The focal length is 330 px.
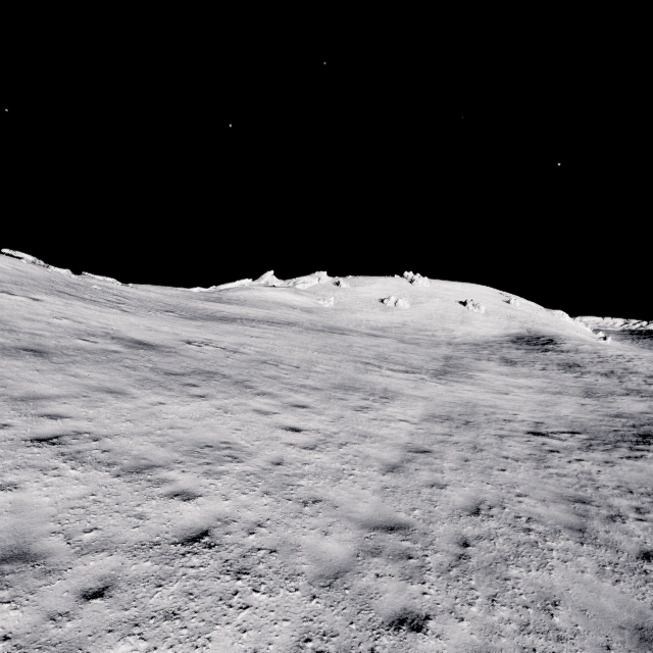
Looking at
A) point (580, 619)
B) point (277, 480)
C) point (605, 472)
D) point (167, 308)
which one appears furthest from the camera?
point (167, 308)

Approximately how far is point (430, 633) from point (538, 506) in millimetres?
5228

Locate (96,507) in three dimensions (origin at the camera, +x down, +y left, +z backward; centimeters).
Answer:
(293, 372, -528)

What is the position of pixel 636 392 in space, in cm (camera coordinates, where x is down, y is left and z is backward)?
(511, -2407, -2538)

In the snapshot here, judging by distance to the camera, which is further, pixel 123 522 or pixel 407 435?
pixel 407 435

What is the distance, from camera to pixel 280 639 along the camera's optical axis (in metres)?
3.87

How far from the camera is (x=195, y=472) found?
672cm

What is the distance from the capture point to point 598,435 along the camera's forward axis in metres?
14.4

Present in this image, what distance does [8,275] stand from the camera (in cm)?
2309

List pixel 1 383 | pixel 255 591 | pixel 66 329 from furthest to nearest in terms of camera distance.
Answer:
1. pixel 66 329
2. pixel 1 383
3. pixel 255 591

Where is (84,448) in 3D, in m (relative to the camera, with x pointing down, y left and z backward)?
(2.50, 4.97, -6.70)

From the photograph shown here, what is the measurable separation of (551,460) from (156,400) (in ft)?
41.9

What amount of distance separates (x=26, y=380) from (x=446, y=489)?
37.9 feet

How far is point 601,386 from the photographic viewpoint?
2689 centimetres

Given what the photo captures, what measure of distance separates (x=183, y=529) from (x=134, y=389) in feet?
20.1

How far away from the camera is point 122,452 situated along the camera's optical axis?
686 centimetres

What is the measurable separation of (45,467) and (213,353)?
10197mm

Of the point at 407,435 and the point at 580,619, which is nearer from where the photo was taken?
the point at 580,619

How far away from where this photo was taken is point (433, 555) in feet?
18.7

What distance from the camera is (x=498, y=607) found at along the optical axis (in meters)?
4.81

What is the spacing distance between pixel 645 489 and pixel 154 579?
12.9 meters

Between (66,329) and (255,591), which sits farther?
(66,329)

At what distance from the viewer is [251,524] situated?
5.63 m
